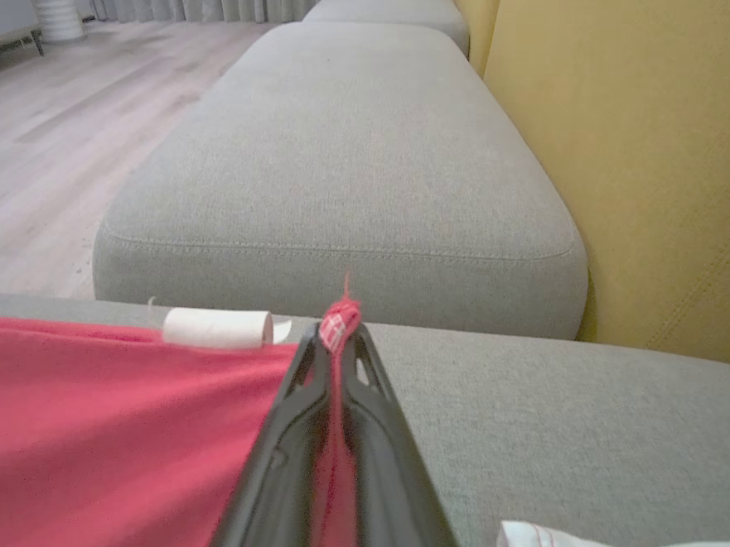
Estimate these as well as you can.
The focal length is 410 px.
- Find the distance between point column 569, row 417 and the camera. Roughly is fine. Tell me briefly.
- In this image, the depth of point column 569, row 417 is roughly 24 centimeters.
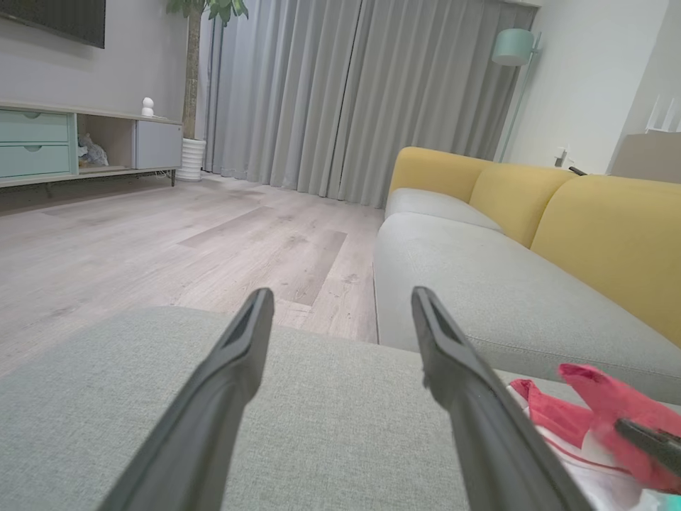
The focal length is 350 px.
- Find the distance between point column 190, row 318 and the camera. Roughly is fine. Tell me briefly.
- In this image, the depth of point column 190, row 318 is roughly 41 centimeters.
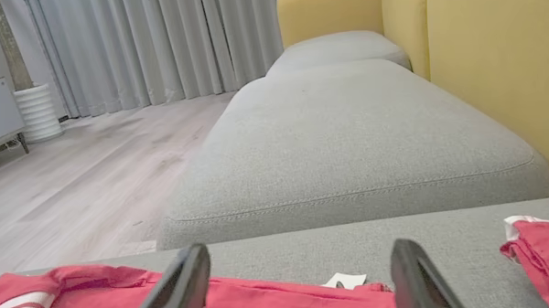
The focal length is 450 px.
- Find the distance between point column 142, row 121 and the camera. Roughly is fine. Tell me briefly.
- In this image, the depth of point column 142, row 121 is roughly 326 centimeters.
